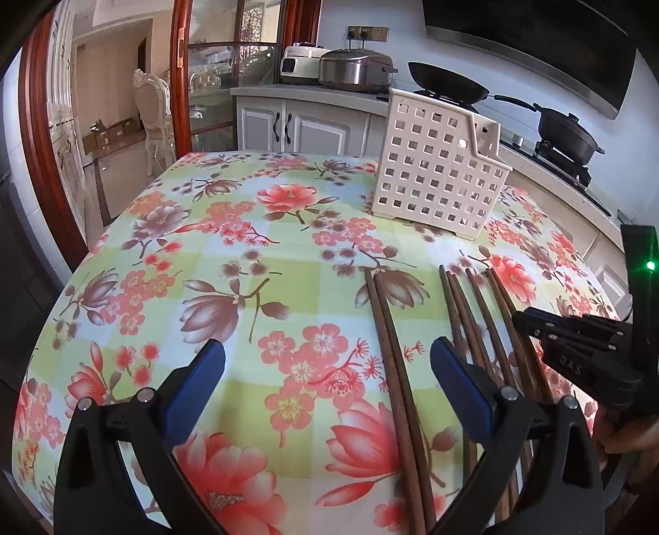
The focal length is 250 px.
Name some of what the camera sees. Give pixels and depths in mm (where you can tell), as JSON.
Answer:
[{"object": "basket", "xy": [437, 165], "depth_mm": 233}, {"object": "wok", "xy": [449, 84], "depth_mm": 585}, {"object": "lidded pot", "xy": [569, 132]}]

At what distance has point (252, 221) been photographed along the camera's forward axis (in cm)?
26.4

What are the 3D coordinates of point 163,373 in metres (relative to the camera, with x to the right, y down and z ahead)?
(-0.112, 0.070, 0.136)

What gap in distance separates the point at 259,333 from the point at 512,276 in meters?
0.280

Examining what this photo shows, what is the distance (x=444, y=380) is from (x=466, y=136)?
226 mm

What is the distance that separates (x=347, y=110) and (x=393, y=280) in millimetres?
704

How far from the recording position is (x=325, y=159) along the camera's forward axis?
0.420m

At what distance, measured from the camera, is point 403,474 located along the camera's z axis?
10.7cm

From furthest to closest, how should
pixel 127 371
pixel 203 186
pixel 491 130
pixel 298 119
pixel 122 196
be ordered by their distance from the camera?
pixel 122 196, pixel 298 119, pixel 203 186, pixel 491 130, pixel 127 371

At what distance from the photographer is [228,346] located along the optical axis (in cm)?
15.9

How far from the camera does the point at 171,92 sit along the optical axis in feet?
2.689

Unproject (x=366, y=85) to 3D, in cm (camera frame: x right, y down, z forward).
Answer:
(15.9, -77.7, 85.1)

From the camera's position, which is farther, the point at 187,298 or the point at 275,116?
the point at 275,116

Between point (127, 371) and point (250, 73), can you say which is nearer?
point (127, 371)

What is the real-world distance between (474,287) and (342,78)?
1.006 m

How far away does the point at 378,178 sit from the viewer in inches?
10.22

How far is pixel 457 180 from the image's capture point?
235mm

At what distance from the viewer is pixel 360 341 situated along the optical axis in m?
0.174
